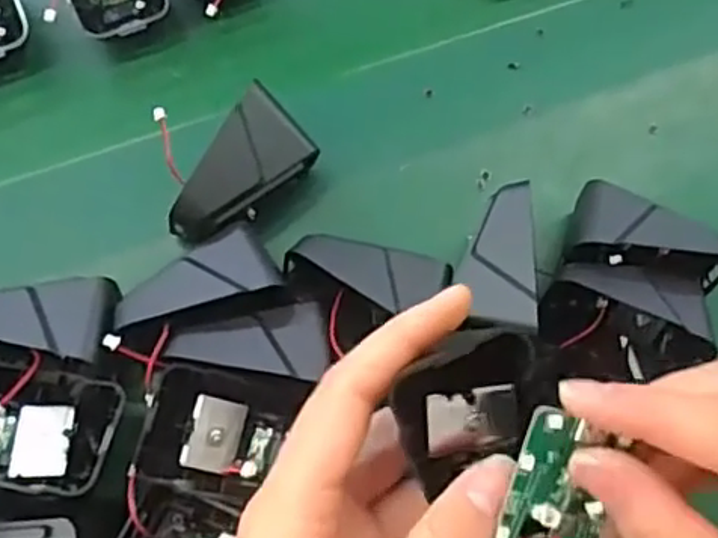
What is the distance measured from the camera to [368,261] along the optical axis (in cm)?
33.9

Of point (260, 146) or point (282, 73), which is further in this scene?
point (282, 73)

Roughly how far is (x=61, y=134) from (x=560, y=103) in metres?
0.241

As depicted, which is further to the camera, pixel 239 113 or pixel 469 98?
pixel 469 98

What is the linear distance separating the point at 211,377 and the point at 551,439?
15.1cm

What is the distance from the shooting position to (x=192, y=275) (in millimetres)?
335

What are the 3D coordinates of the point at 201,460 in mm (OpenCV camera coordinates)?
(-60, 73, 332)

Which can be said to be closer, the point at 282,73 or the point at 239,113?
the point at 239,113

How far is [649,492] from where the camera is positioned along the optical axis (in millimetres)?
217

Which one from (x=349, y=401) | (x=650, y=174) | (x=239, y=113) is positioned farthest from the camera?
(x=650, y=174)

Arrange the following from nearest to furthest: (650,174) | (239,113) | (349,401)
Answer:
(349,401) → (239,113) → (650,174)

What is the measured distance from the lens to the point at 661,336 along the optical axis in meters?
0.349

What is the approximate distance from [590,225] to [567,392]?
5.18 inches

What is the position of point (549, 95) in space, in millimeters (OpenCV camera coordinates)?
(92, -84, 397)

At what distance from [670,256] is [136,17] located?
271 mm

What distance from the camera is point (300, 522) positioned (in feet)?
0.757

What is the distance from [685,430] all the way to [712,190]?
0.217m

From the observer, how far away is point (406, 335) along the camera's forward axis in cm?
24.4

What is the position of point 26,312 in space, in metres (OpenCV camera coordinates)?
(-0.125, 0.016, 0.331)

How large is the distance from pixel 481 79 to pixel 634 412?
0.228 meters

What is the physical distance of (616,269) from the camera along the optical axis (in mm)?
343

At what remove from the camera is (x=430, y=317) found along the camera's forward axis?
24.6 centimetres

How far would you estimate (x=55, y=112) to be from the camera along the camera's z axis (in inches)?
16.49
